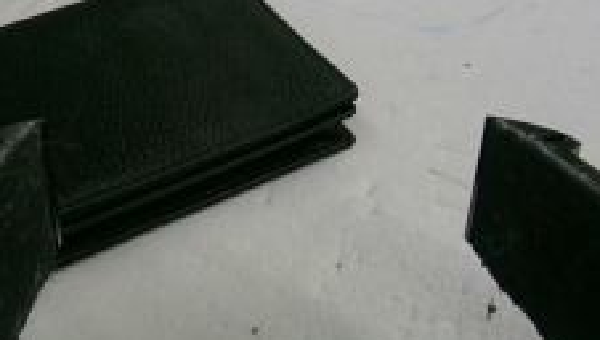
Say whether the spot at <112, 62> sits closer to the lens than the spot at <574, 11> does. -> Yes.
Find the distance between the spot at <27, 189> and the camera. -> 90 millimetres.
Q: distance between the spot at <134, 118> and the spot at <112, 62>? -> 26 millimetres.
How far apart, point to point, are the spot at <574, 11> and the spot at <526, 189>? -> 161 millimetres.
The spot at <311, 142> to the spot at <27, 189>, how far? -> 95 millimetres.
